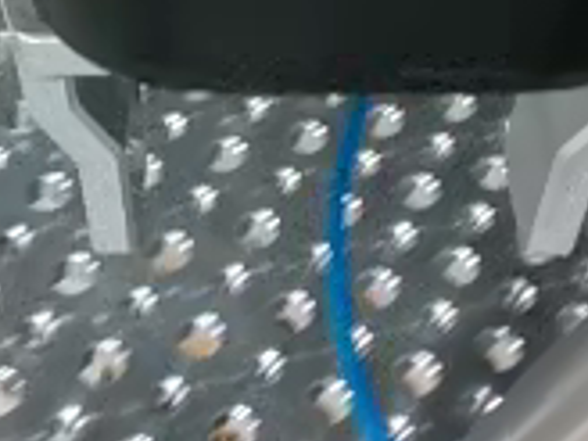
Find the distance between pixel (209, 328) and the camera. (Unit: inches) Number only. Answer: 8.5
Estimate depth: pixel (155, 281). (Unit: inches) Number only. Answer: 8.7
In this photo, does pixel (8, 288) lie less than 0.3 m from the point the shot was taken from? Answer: Yes
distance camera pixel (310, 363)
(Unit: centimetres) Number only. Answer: 21.8
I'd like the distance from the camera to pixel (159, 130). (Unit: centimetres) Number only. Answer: 24.0
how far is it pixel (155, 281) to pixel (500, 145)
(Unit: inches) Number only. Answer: 3.6
